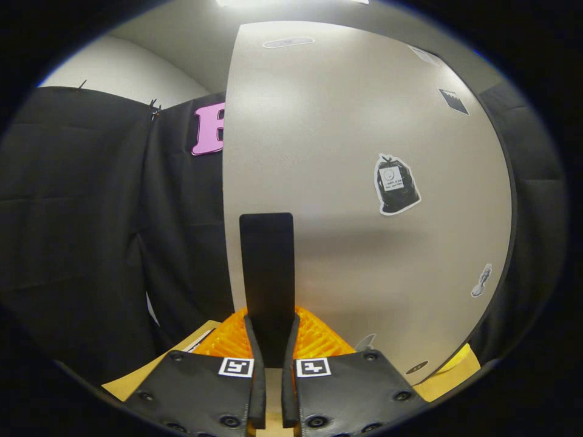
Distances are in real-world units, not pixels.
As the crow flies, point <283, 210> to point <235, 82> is 15.8 cm.
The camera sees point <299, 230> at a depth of 14.3 cm.
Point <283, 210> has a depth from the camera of 14.3 cm.
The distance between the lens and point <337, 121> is 13.8 cm.
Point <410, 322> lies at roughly 13.9 cm from the camera.
